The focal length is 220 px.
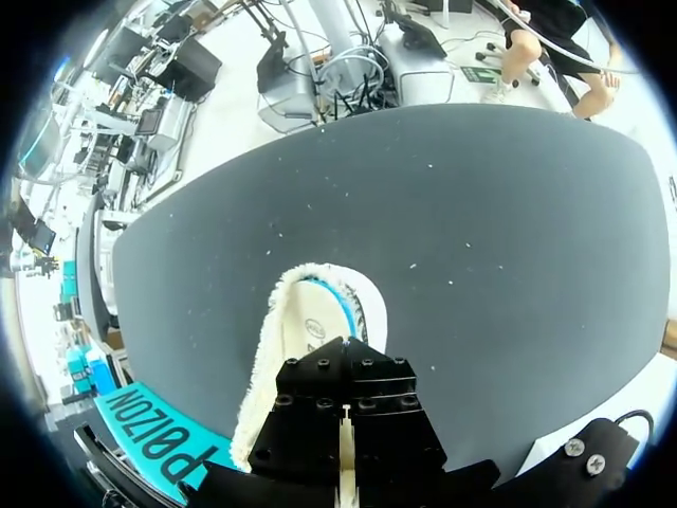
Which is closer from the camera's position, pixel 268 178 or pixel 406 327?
pixel 406 327

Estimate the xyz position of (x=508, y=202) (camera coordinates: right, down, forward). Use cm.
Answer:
(12.8, -4.6, 13.7)

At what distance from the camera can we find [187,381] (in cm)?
23.1

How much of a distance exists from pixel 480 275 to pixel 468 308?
0.086ft

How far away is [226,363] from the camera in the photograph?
8.07 inches

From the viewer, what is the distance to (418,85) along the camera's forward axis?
61.6cm

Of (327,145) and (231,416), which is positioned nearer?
(327,145)

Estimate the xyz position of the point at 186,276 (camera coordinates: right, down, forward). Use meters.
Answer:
(-0.192, 0.019, 0.221)

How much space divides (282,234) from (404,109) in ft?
0.504

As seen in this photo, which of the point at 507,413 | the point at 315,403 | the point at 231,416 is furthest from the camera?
the point at 231,416

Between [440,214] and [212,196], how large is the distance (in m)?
0.229

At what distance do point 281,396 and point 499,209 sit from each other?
18.2 cm

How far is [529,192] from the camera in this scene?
131mm

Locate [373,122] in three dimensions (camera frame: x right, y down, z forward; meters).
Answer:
(0.024, -0.119, 0.164)

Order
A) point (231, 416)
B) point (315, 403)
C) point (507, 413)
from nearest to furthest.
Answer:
point (315, 403) → point (507, 413) → point (231, 416)

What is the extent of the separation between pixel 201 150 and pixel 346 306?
1.692 meters

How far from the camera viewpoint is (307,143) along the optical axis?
18.0 centimetres

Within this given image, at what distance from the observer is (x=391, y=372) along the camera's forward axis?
0.256 ft

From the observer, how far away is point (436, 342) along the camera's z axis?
5.98 inches

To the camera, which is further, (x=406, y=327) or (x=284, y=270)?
(x=284, y=270)

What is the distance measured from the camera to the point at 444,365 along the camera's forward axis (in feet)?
0.491

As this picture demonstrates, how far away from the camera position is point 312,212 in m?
0.177

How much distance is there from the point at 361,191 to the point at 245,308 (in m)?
0.148
